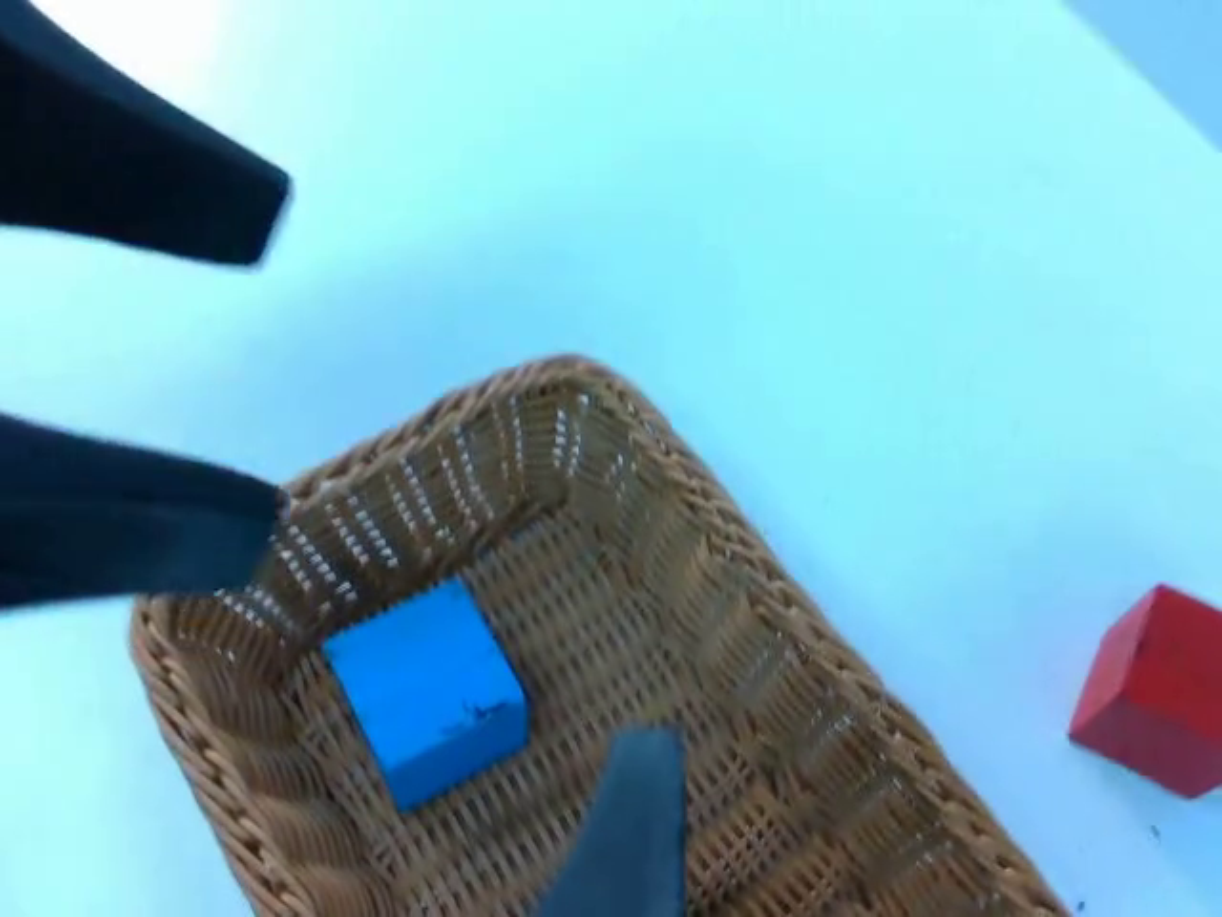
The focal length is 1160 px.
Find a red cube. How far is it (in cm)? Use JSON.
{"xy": [1148, 711], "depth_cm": 39.1}
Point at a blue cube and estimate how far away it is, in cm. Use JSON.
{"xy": [426, 677], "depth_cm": 37.5}
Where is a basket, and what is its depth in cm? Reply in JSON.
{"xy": [638, 606], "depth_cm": 44.4}
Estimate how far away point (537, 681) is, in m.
0.429
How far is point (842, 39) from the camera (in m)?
0.610
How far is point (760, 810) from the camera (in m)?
0.410
